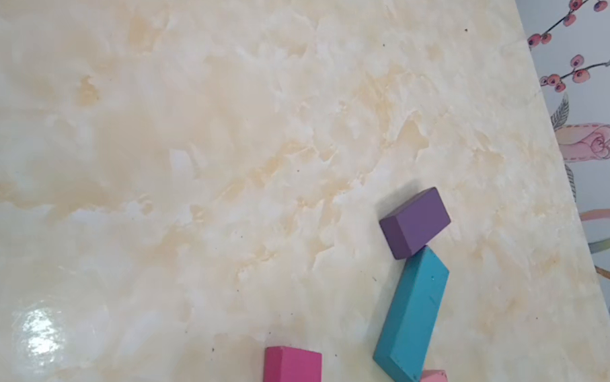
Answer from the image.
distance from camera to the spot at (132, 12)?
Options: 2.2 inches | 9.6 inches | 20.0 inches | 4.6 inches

9.6 inches

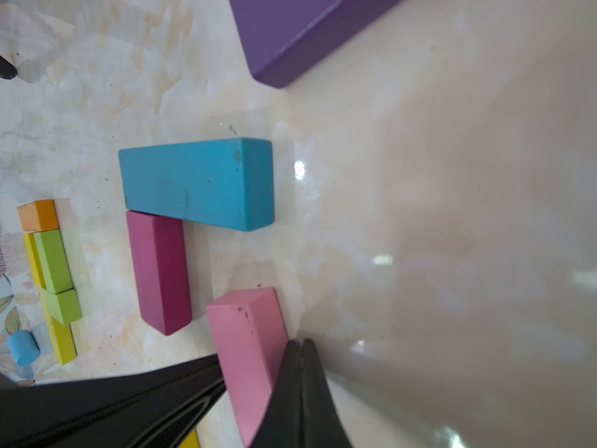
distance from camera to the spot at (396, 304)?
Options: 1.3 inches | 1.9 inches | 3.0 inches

3.0 inches

